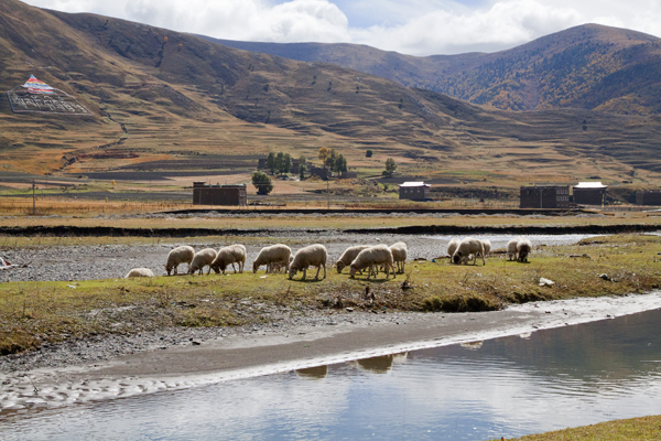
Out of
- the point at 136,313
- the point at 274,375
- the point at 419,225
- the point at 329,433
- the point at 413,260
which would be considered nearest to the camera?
the point at 329,433

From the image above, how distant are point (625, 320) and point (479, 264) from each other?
1047 cm

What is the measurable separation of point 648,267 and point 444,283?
15059 mm

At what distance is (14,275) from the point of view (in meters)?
28.8

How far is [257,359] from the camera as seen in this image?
54.5ft

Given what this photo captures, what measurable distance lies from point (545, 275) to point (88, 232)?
41.0 metres

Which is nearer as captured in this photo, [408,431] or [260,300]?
[408,431]

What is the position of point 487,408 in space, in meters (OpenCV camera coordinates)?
(3.53, 4.23, 13.55)

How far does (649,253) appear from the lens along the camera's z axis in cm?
3922

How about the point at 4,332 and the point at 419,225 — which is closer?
the point at 4,332

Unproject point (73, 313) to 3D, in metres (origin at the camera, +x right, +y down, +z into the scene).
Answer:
(-7.85, 2.84, 18.38)

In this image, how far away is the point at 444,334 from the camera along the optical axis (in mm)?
20000

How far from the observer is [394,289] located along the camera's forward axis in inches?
949

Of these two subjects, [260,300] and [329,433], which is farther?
[260,300]

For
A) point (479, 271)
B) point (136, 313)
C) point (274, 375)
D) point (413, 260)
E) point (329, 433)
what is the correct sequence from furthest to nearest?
point (413, 260) → point (479, 271) → point (136, 313) → point (274, 375) → point (329, 433)

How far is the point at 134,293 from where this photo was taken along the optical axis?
826 inches

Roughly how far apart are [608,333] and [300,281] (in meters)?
11.5

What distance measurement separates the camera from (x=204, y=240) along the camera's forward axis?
50.8 meters

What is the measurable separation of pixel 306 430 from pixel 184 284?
11.7 metres

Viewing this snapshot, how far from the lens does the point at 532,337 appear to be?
65.8ft

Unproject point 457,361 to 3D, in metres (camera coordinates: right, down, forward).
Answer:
(3.62, 3.99, 17.11)

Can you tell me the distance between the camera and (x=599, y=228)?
228 feet

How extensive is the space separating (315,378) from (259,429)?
327cm
